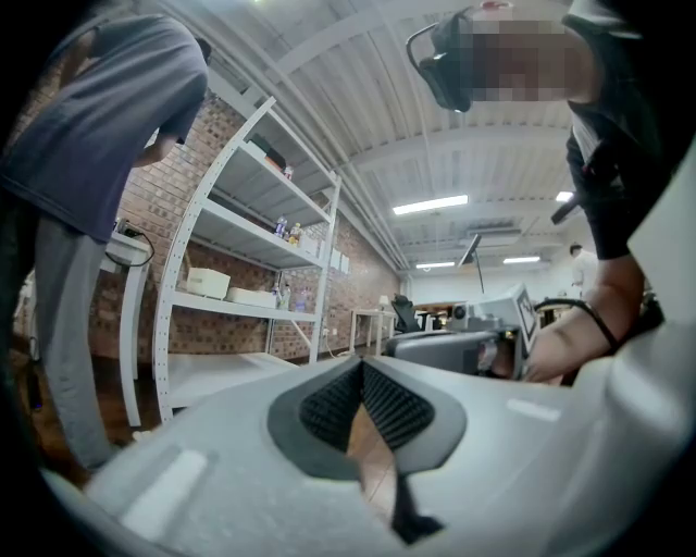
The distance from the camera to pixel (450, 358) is 0.1 meters.
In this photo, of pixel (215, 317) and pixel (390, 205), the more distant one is pixel (390, 205).
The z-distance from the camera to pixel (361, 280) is 3.3 meters.
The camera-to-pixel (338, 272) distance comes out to 2.6 meters.
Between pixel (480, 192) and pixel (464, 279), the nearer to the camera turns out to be pixel (480, 192).
